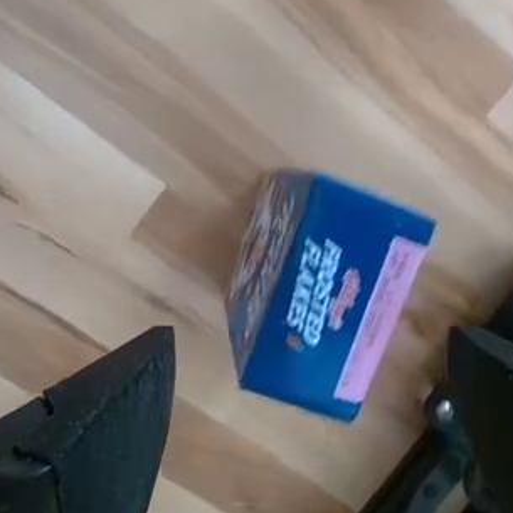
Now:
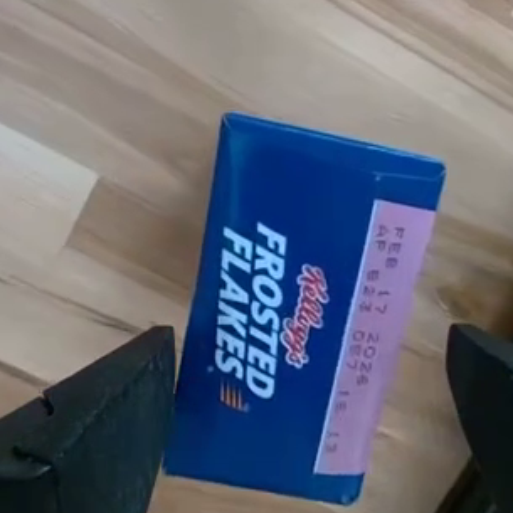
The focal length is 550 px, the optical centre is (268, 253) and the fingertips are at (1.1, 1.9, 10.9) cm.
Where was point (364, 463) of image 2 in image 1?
[359, 392]
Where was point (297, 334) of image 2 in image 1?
[338, 308]
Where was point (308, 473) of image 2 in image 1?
[330, 396]
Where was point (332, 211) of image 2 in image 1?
[368, 238]
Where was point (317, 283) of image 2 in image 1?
[355, 278]
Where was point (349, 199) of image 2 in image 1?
[378, 233]
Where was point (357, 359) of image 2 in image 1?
[369, 330]
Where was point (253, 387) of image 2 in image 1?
[307, 338]
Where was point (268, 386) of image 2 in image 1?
[316, 338]
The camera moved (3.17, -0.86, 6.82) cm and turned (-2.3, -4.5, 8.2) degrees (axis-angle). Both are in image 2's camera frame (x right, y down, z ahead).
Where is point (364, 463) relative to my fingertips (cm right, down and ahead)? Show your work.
Match in image 1: (359, 392)
Lens distortion: small
Corrected for the turn = (359, 392) rotated by (2.3, 4.5, -8.2) degrees = (421, 353)
Parallax in y = 353 - 463 = -110 px
Pixels from centre = 353 - 253 = 100 px
Depth = (focal length · move down - pixels from centre · move ahead) / parallax = (550 · (-0.86) - 100 · 6.82) / (-110) = (-473 - 682) / (-110) = -1155 / (-110) = 10.5 cm
Right of the camera = (x - centre x) · depth / focal length = (364 - 268) · 10.5 / 550 = 1.8 cm
Down from the camera = (y - centre y) · depth / focal length = (463 - 253) · 10.5 / 550 = 4.0 cm
From the fingertips = (right, down, depth) - fingertips = (1.8, 4.0, 10.5) - (1.1, 1.9, 10.9) = (0.7, 2.1, -0.4) cm
If I closed now, would that point be between the fingertips? no
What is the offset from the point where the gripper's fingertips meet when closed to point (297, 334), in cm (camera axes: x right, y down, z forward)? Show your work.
Match in image 1: (338, 308)
Lens distortion: small
Corrected for the turn = (338, 308) rotated by (2.3, 4.5, -8.2) degrees = (388, 273)
Parallax in x = 388 - 297 = 91 px
Pixels from centre = 388 - 268 = 120 px
Depth = (focal length · move right - pixels from centre · move ahead) / parallax = (550 · 3.17 - 120 · 6.82) / 91 = (1743.5 - 818.4) / 91 = 925.1 / 91 = 10.2 cm
Right of the camera = (x - centre x) · depth / focal length = (297 - 268) · 10.2 / 550 = 0.5 cm
Down from the camera = (y - centre y) · depth / focal length = (334 - 253) · 10.2 / 550 = 1.5 cm
From the fingertips = (right, down, depth) - fingertips = (0.5, 1.5, 10.2) - (1.1, 1.9, 10.9) = (-0.6, -0.4, -0.7) cm
If I closed now, would that point be between the fingertips? yes
